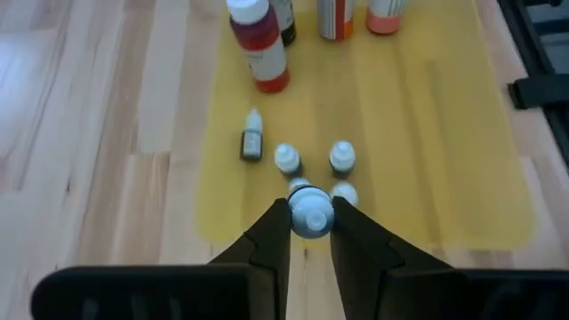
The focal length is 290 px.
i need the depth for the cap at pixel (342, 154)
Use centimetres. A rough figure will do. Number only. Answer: 22
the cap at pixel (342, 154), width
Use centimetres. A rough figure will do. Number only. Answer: 2
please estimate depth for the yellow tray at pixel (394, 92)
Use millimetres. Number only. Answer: 263
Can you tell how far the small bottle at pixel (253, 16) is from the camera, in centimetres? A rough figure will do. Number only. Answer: 20
